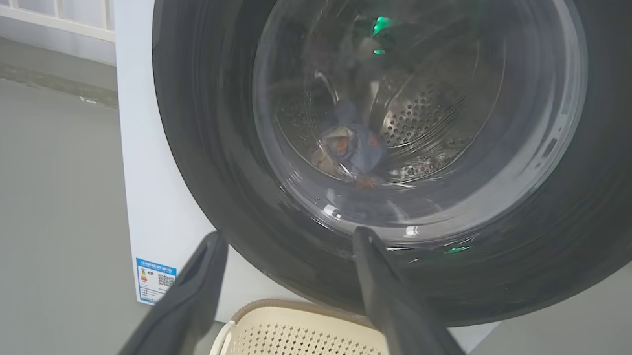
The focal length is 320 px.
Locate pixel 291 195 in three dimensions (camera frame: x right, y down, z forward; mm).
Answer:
(-30, 23, 390)

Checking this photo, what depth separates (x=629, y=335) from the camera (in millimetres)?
760

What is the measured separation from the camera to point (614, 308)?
33.18 inches

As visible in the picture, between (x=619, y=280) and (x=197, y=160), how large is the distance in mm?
1267

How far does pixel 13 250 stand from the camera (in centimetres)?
56.2

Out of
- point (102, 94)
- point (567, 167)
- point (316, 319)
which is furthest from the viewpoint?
point (102, 94)

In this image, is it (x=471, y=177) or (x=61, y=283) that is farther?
(x=61, y=283)

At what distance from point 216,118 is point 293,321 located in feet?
1.087

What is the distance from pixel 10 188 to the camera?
68.0cm

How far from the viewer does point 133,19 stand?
1.053ft

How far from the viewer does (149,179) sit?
401mm

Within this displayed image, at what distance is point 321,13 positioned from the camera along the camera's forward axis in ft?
1.024

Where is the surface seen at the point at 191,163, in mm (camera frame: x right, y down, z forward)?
(-138, -15, 348)

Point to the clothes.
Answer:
(351, 149)

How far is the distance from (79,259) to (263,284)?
0.399 m

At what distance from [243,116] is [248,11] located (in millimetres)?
102

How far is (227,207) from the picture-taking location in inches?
14.56

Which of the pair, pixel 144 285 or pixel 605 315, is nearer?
pixel 144 285
